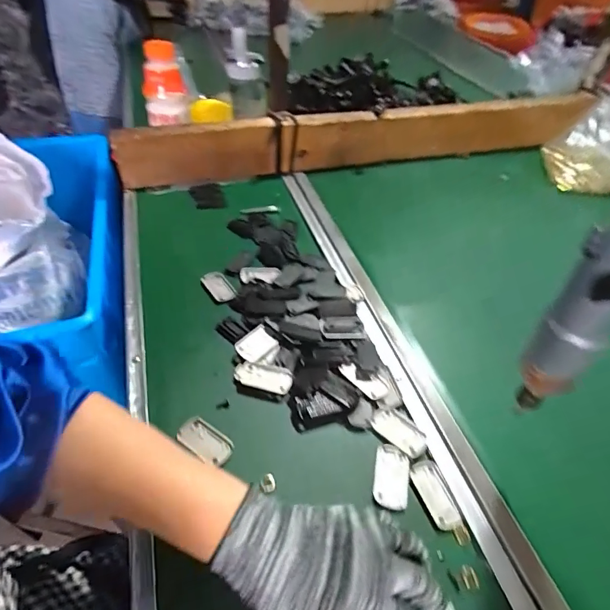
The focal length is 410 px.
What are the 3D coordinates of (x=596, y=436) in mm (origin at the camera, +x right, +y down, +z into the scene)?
(332, 149, 472)

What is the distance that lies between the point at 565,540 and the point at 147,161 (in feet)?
2.44

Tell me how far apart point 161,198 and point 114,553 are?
0.50 m

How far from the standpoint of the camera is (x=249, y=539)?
0.868 feet

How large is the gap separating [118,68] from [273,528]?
128.4cm

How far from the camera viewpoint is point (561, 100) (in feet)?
2.76

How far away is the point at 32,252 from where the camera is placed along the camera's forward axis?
651 mm

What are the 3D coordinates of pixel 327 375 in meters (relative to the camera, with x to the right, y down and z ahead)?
(0.024, 0.073, 0.430)

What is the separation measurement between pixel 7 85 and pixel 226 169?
153.2 cm

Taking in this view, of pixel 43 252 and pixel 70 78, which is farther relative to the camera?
pixel 70 78

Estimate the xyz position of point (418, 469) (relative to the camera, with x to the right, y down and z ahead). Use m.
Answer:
(0.103, 0.150, 0.376)

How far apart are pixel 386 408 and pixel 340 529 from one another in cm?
15.9

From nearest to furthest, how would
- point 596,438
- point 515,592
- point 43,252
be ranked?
point 515,592
point 596,438
point 43,252

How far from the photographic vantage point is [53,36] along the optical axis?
3.615ft

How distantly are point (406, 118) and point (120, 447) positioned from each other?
2.247ft

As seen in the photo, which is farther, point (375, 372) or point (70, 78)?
point (70, 78)

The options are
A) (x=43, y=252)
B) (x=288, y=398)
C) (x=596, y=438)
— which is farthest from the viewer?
(x=43, y=252)

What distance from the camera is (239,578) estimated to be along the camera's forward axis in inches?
10.25

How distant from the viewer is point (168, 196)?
0.68 m

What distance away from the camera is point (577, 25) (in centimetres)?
186.3

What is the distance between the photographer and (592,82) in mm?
837

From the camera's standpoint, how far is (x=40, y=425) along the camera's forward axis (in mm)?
284
